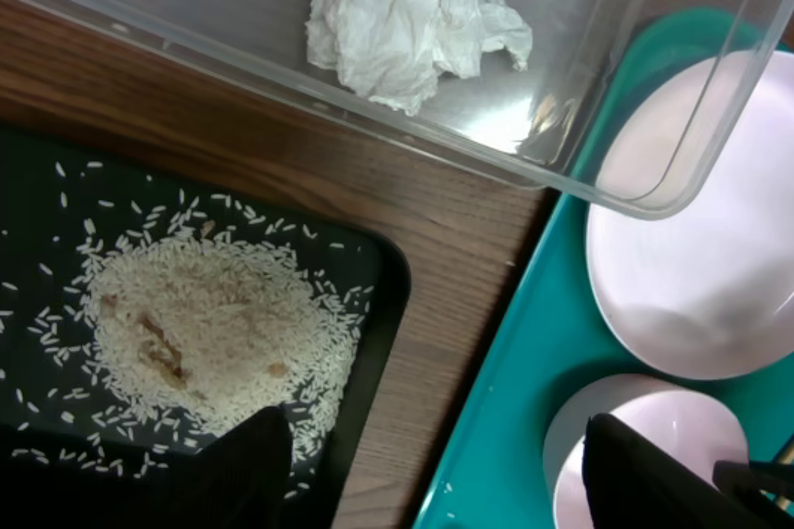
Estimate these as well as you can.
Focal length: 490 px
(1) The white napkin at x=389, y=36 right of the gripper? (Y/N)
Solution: N
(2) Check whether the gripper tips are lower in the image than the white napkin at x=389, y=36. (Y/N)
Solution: Y.
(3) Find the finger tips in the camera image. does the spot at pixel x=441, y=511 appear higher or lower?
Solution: In the camera image, the spot at pixel x=441, y=511 appears lower than the finger tips.
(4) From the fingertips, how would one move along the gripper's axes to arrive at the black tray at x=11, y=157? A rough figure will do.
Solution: Shift 8 inches to the left, 1 inch up and 6 inches forward.
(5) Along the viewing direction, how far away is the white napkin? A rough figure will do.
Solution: 8 inches from the camera.
